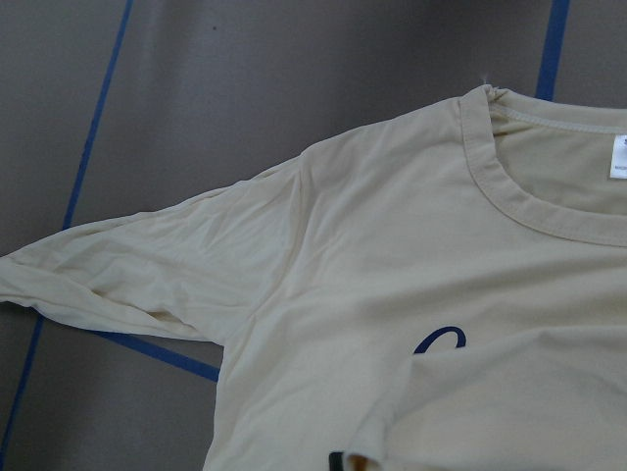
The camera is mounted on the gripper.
Looking at this photo, what's the depth of pixel (554, 341)? Reply in plain English.
24.5 centimeters from the camera.
depth of pixel (242, 434)
Reply in plain English.
Depth: 32.1 centimeters.
What depth would a depth sensor at the camera report for pixel (424, 242)? Reply in plain English.
Somewhere near 29.5 centimeters.
Measure the straight-line distance from pixel (487, 57) to pixel (242, 434). Reply in plain English.
Around 30.9 centimeters.
Work out whether pixel (289, 392) or pixel (20, 378) is the more distant one. Reply in plain English.
That would be pixel (20, 378).
